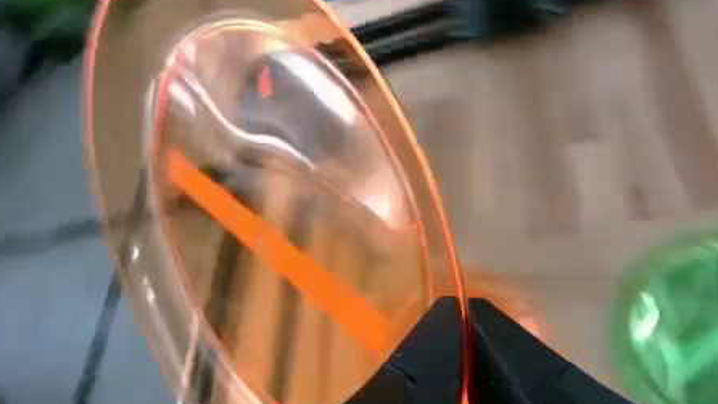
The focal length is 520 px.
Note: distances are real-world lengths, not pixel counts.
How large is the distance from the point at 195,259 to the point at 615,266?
0.343 m

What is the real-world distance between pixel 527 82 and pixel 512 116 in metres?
0.052

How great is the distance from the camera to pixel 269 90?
6.69 inches

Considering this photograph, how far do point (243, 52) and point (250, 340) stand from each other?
0.308ft

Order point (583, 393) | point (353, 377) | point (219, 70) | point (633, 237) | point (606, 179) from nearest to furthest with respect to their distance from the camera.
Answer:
point (583, 393) → point (353, 377) → point (219, 70) → point (633, 237) → point (606, 179)

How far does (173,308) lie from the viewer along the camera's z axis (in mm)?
195

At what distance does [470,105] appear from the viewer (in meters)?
0.634

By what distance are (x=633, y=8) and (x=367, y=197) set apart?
59.1cm

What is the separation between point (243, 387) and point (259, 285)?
3.5 cm

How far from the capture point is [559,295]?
0.411 meters

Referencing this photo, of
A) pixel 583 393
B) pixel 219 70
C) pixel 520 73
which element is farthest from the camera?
pixel 520 73

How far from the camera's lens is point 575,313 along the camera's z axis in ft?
1.305

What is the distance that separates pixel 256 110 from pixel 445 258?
7.8cm

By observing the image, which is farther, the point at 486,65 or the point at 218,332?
the point at 486,65

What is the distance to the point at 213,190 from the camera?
0.604ft

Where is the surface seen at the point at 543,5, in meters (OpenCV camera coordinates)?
(0.228, -0.242, 0.632)

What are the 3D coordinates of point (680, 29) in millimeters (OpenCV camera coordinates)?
(357, -193, 550)

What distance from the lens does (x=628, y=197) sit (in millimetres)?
477

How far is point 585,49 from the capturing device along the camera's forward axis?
598mm

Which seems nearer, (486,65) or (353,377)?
(353,377)

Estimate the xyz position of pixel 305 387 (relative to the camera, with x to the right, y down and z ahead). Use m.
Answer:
(-0.017, 0.059, 0.165)

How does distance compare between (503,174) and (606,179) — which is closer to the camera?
(606,179)

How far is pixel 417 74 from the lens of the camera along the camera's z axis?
706mm
